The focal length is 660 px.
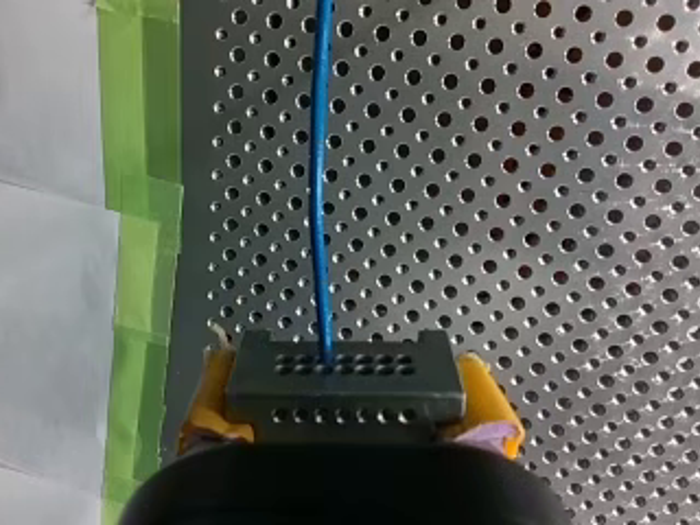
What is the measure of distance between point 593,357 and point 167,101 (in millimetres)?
296

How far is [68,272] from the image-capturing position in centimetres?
44.4

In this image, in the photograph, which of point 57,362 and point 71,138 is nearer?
point 71,138

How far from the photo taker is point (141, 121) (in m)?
0.40

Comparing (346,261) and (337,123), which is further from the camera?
(346,261)

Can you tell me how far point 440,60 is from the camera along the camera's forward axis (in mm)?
358

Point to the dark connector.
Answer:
(346, 372)

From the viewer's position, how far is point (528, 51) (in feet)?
1.16

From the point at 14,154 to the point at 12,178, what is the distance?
0.65 inches

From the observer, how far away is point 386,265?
0.40 meters

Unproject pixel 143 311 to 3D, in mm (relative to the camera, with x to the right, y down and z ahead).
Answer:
(-140, 33, 441)

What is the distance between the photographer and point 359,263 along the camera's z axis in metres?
0.40

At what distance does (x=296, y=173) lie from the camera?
15.58 inches

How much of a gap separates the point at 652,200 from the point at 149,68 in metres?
0.29

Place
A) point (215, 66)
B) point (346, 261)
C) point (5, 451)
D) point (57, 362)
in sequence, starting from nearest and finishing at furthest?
point (215, 66) < point (346, 261) < point (57, 362) < point (5, 451)

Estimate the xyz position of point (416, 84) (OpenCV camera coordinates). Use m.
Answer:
(0.036, -0.097, 0.365)

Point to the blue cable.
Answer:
[318, 197]

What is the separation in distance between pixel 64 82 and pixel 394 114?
0.20 metres

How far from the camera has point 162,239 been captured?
421 millimetres

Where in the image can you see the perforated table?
(578, 219)
